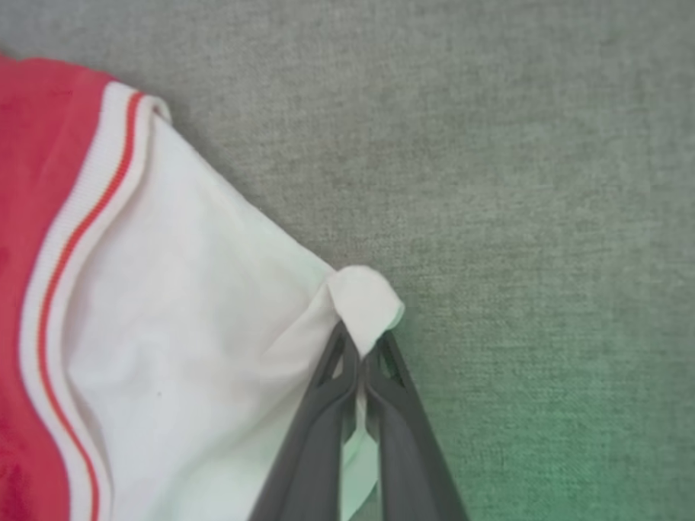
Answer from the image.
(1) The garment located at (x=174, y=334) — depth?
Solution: 10.2 cm.
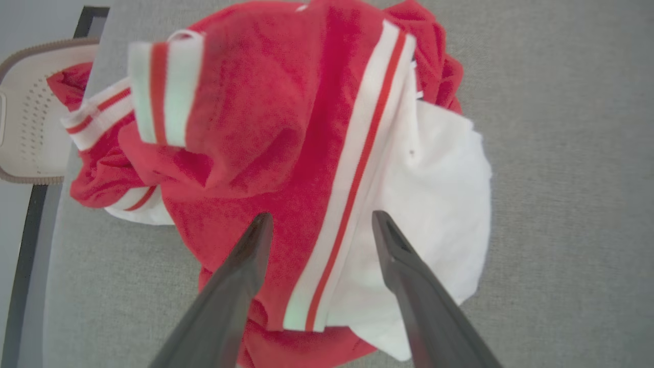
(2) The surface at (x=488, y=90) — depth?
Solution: 17.4 cm.
